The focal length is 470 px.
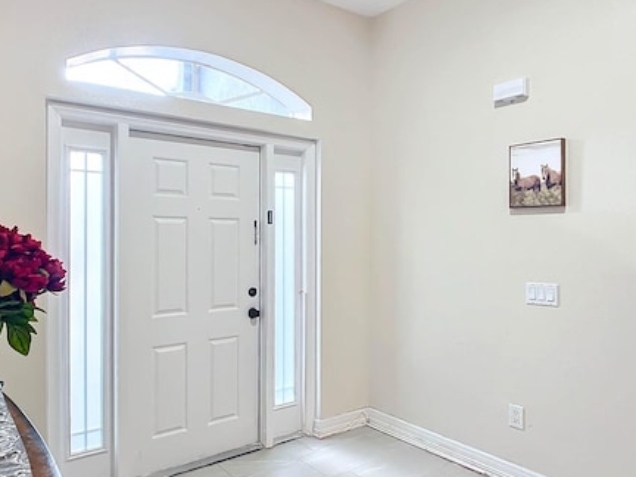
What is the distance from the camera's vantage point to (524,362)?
9.13 feet

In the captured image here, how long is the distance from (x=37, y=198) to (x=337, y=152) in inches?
78.8

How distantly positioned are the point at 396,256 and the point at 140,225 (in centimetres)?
180

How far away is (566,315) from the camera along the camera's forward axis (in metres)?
2.63

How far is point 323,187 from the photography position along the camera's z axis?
3363 millimetres

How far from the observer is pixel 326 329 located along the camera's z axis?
3396 mm

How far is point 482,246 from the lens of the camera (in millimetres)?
2977

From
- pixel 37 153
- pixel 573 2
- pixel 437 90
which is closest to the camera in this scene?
pixel 37 153

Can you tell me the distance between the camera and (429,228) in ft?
10.7

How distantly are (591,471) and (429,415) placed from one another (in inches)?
37.6

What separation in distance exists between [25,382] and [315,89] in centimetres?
249

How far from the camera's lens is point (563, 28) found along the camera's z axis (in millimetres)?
2640

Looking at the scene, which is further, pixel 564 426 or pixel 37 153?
pixel 564 426

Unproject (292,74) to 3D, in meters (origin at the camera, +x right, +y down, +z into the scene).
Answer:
(-0.18, -1.10, 3.17)

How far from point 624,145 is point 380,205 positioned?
155 centimetres

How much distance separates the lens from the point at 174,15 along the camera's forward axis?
263 cm

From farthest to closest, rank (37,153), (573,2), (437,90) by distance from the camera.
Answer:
1. (437,90)
2. (573,2)
3. (37,153)

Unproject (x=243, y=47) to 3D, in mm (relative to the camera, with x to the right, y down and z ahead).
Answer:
(-472, -1193, 2931)

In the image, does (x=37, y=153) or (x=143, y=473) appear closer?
(x=37, y=153)

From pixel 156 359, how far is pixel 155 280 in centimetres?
47

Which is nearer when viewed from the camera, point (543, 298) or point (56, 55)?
point (56, 55)

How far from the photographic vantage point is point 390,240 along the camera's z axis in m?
3.51

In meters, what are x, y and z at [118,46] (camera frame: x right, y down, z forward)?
(-1.06, -1.02, 2.43)
